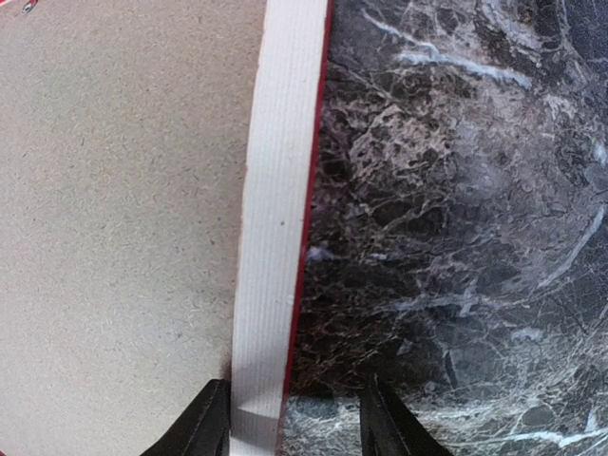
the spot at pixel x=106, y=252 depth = 11cm
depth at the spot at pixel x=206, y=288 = 10cm
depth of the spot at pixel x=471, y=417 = 10cm
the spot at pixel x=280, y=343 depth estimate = 10cm
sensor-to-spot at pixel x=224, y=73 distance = 9cm
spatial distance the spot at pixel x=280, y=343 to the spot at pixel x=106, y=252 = 7cm
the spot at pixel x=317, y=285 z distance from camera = 10cm
